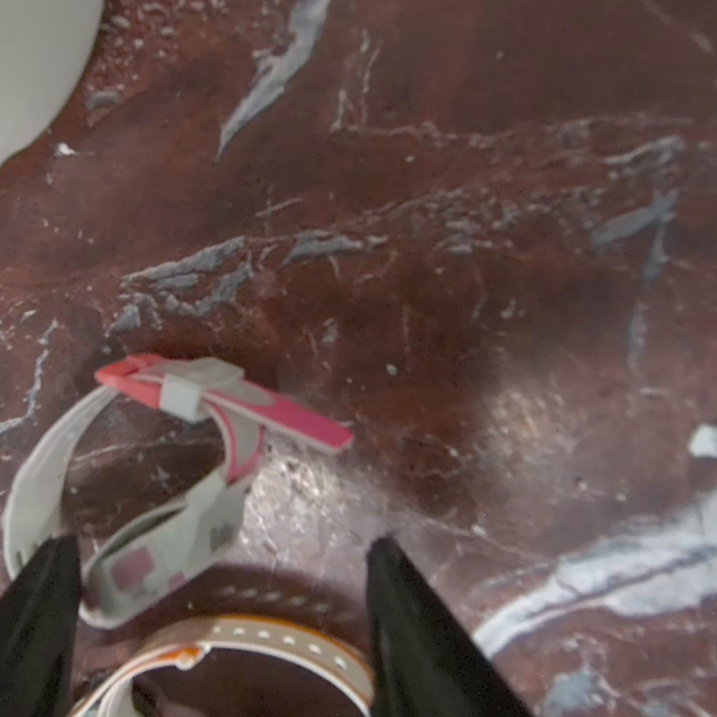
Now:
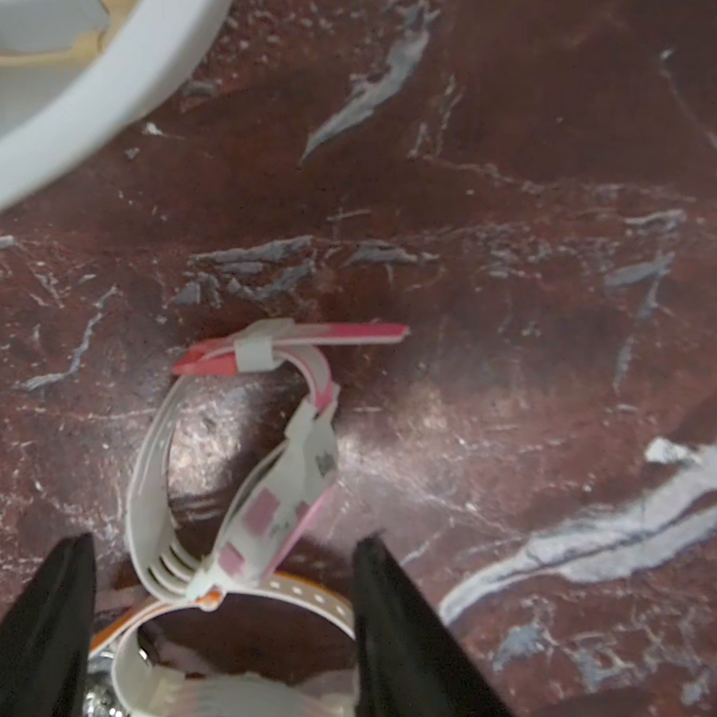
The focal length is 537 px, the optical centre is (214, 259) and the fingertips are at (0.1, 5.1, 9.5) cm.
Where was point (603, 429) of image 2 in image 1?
[627, 422]
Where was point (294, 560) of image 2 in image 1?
[289, 603]
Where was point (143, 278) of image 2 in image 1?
[81, 307]
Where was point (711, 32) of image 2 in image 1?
out of view
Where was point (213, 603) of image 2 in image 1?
[190, 660]
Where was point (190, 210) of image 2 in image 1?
[115, 228]
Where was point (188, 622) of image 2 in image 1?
[186, 678]
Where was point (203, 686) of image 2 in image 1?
out of view
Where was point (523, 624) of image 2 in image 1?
[571, 671]
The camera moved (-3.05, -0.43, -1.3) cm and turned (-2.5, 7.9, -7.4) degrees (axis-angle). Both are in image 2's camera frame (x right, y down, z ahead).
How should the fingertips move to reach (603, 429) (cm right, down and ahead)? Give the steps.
Match in image 1: (627, 422)
Lens distortion: small
With the camera's turn undone = (627, 422) rotated by (2.5, -7.9, 7.4) degrees = (496, 426)
Disparity in x = 496 - 603 = -107 px
Pixels from centre = 496 - 214 = 282 px
Depth = (focal length × move right - pixels from centre × move ahead) / disparity = (537 × (-3.05) - 282 × (-1.3)) / (-107) = (-1637.85 - (-366.6)) / (-107) = -1271.25 / (-107) = 11.9 cm
Right of the camera ≈ 8.6 cm
Down from the camera ≈ 3.5 cm
Offset = (right, down, depth) - fingertips = (8.6, 3.5, 11.9) - (0.1, 5.1, 9.5) = (8.5, -1.6, 2.4) cm
Is that point where the fingertips would close? no
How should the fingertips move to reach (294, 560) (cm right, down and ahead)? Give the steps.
Match in image 1: (289, 603)
Lens distortion: small
With the camera's turn undone = (289, 603) rotated by (2.5, -7.9, 7.4) degrees = (172, 571)
Disparity in x = 172 - 294 = -122 px
Pixels from centre = 172 - 214 = -42 px
Depth = (focal length × move right - pixels from centre × move ahead) / disparity = (537 × (-3.05) - (-42) × (-1.3)) / (-122) = (-1637.85 - 54.6) / (-122) = -1692.45 / (-122) = 13.9 cm
Right of the camera ≈ 2.1 cm
Down from the camera ≈ 7.3 cm
Offset = (right, down, depth) - fingertips = (2.1, 7.3, 13.9) - (0.1, 5.1, 9.5) = (2.0, 2.2, 4.4) cm
Is that point where the fingertips would close? no
